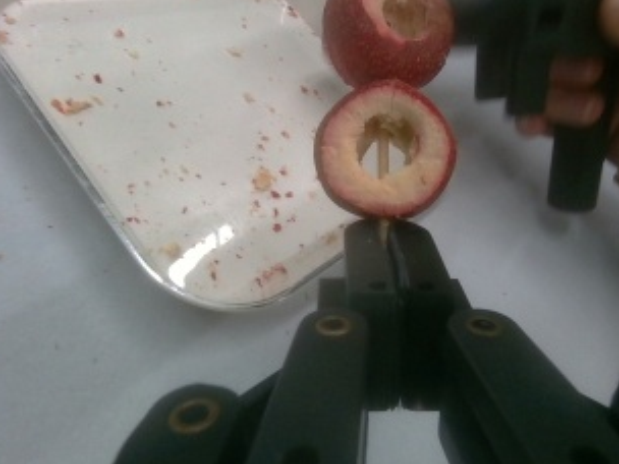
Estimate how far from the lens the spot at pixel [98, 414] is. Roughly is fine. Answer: 114 mm.
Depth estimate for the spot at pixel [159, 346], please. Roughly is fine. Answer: 127 mm.
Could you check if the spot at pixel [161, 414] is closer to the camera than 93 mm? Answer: Yes.
